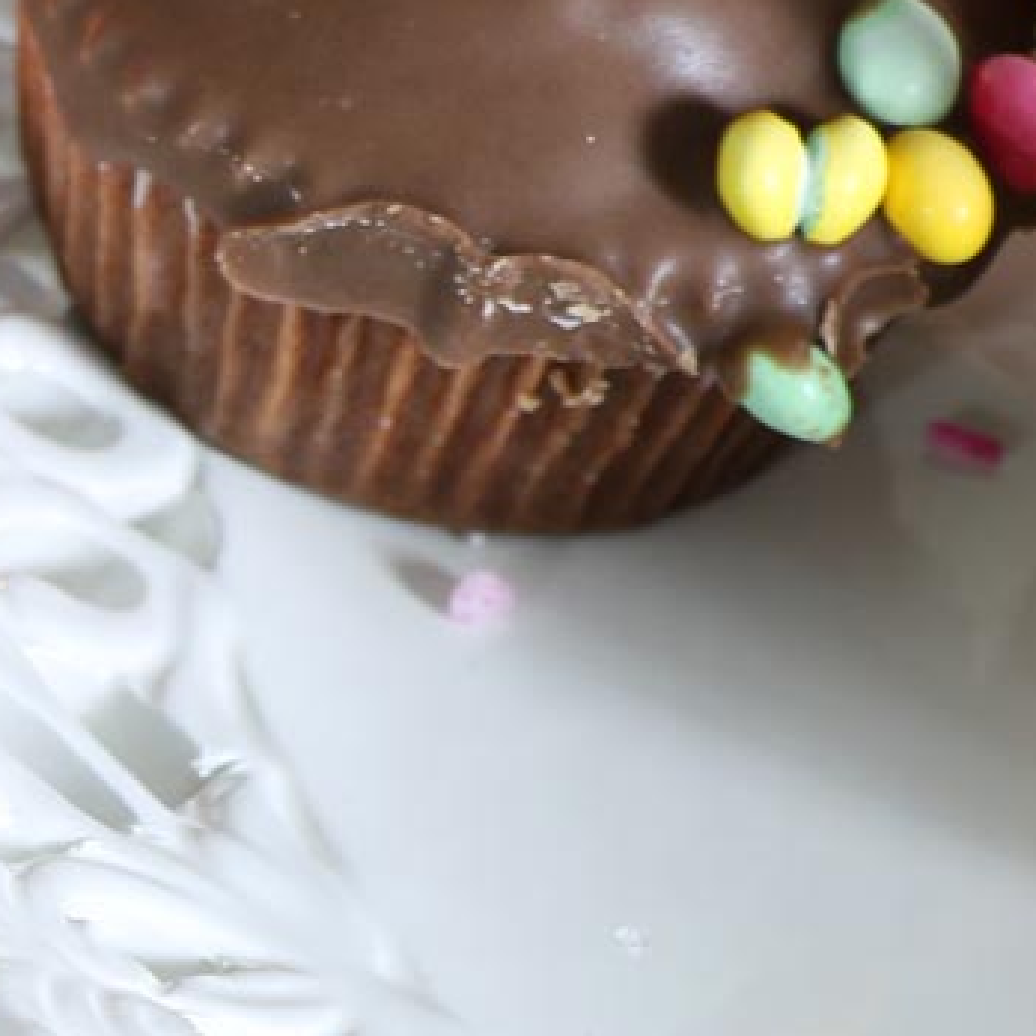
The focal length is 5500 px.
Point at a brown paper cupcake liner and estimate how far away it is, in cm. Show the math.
Pixel: (367, 376)
Edges: (52, 245), (701, 501)
Span in the image = sqrt((701 - 52)^2 + (501 - 245)^2) = 698 px
Physical span: about 5.1 cm
Distance from the camera = focal length * physical span / span in the image = 5500 * 5.1 / 698 = 40.2 cm
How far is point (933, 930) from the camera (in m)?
0.376
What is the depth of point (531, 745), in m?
0.389
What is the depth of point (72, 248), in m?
0.406
